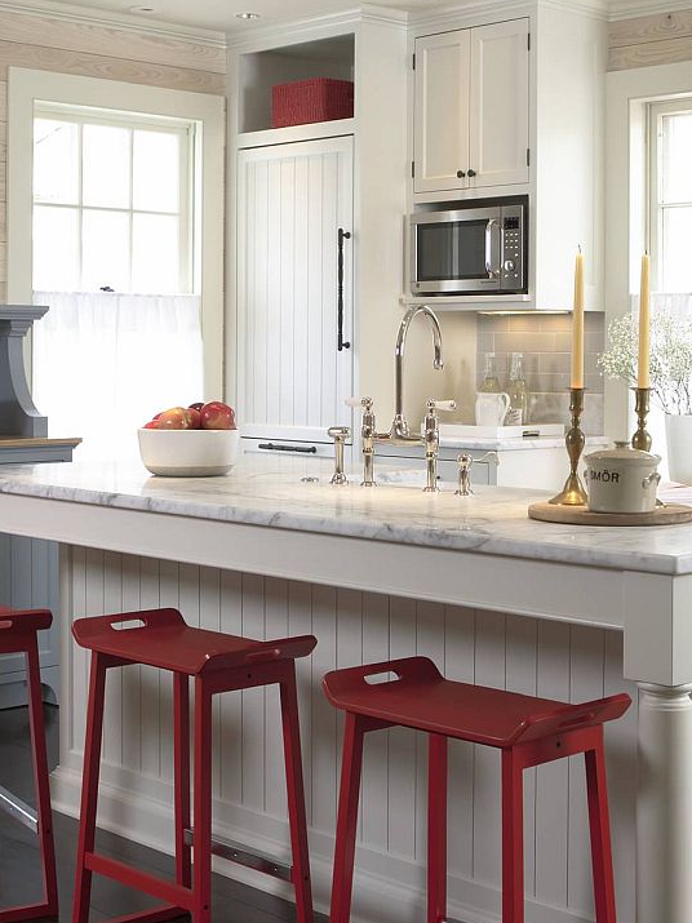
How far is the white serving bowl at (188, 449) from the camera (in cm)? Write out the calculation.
Edge pixels: (138, 451), (238, 453)
True size ≈ 22.9 cm
Apparent size = sqrt((238 - 138)^2 + (453 - 451)^2) = 100 px
Focal length ≈ 1580 px
Distance from the camera = focal length * true size / apparent size = 1580 * 22.9 / 100 = 361.8 cm
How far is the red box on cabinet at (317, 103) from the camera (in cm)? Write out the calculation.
Edge pixels: (270, 107), (353, 95)
True size ≈ 33.5 cm
Apparent size = sqrt((353 - 270)^2 + (107 - 95)^2) = 84 px
Distance from the camera = focal length * true size / apparent size = 1580 * 33.5 / 84 = 630.1 cm
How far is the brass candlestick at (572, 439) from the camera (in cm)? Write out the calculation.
Edge pixels: (571, 388), (571, 507)
True size ≈ 21.8 cm
Apparent size = 507 - 388 = 119 px
Distance from the camera = focal length * true size / apparent size = 1580 * 21.8 / 119 = 289.4 cm
